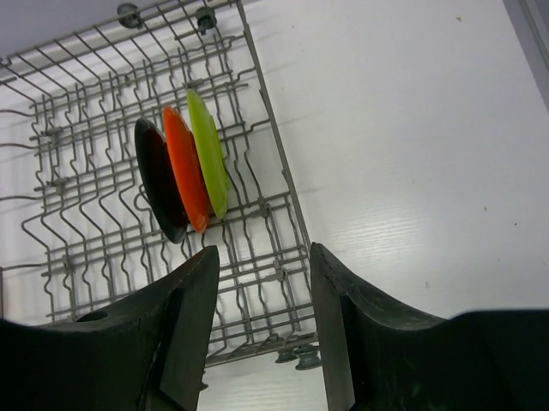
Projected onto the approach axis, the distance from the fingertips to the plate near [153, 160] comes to 19.1 cm.
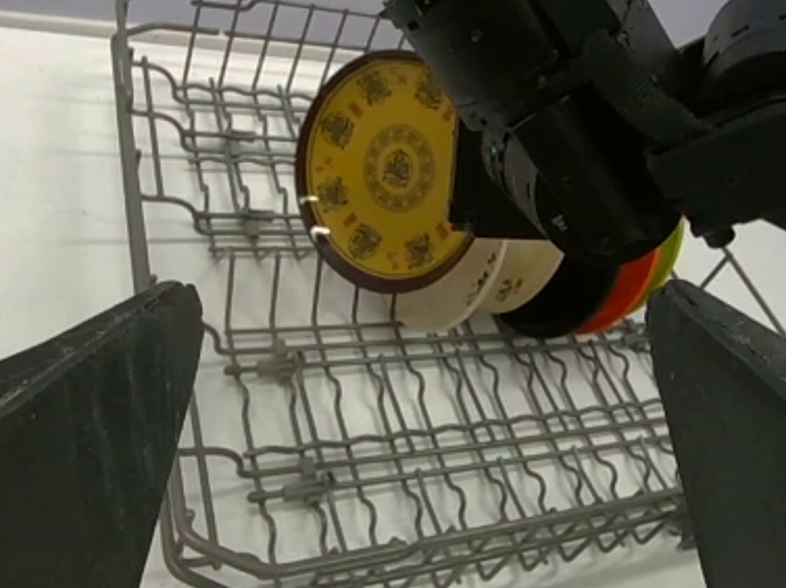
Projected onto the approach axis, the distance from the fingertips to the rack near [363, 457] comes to 10.8 cm.
